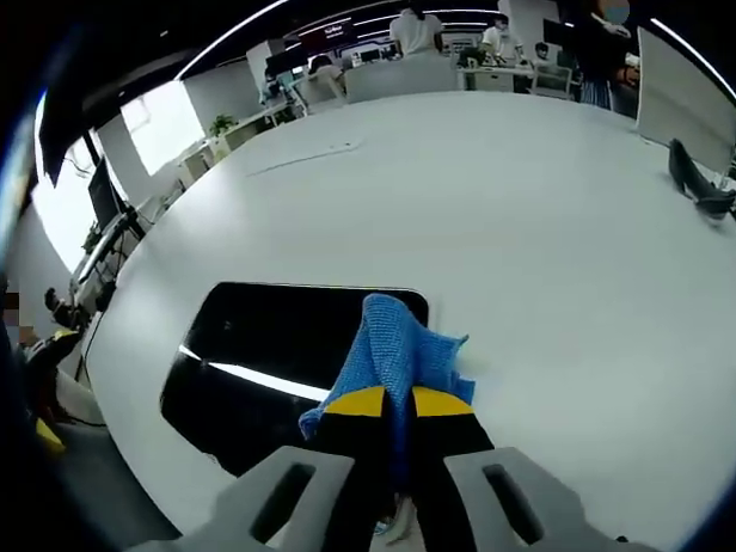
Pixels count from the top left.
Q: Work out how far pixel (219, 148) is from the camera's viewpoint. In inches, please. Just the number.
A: 124.8
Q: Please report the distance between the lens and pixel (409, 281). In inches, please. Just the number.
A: 7.4
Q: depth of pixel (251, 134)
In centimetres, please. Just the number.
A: 344.4
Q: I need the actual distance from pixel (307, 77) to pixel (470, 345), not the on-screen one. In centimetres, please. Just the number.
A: 236.3
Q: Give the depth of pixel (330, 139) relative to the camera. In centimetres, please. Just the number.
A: 52.5
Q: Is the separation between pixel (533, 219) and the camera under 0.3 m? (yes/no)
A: Yes.
